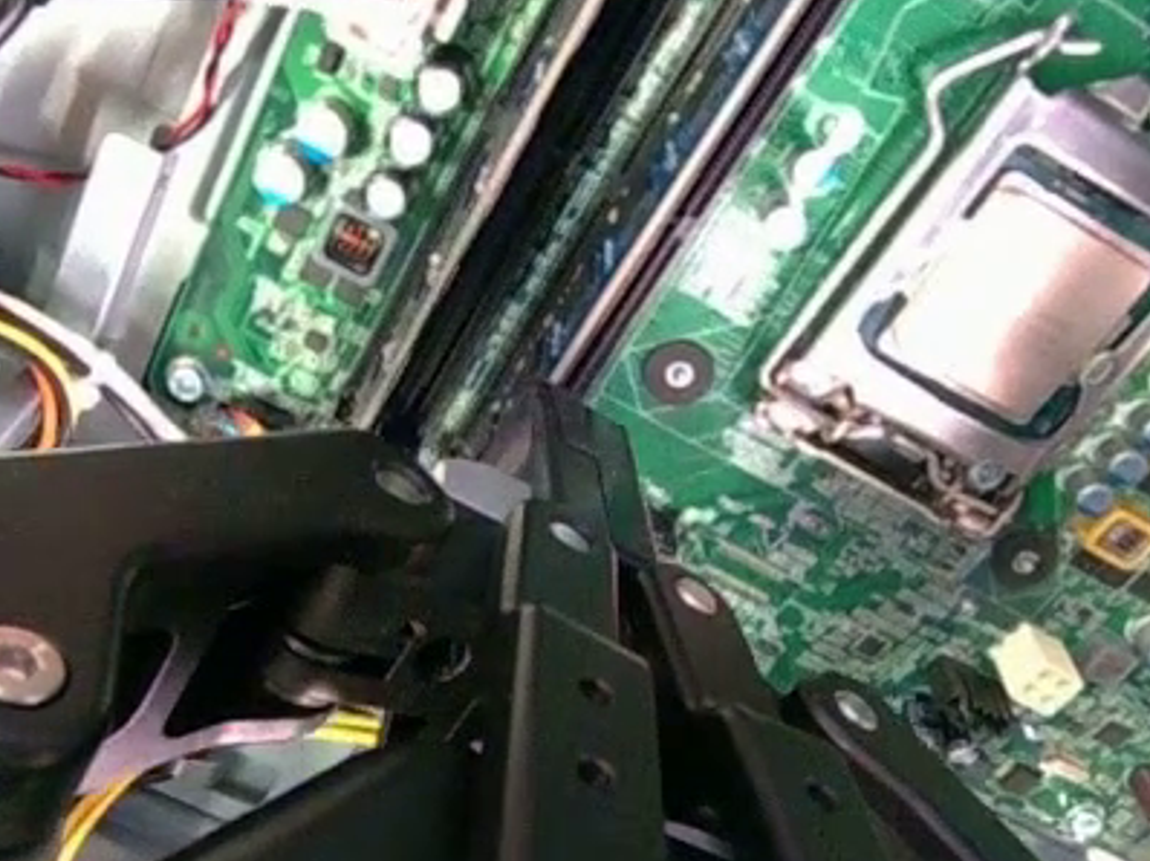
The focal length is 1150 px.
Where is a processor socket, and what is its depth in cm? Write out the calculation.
Position in the image: (986, 316)
Opposite edges: (850, 468), (1147, 133)
Size in pixels = sqrt((1147 - 850)^2 + (468 - 133)^2) = 448 px
Actual size: about 6.6 cm
Depth = focal length * actual size / size in pixels = 1150 * 6.6 / 448 = 16.9 cm
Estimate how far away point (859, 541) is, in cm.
21.0
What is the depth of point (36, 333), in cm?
18.4
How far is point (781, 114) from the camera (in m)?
0.17
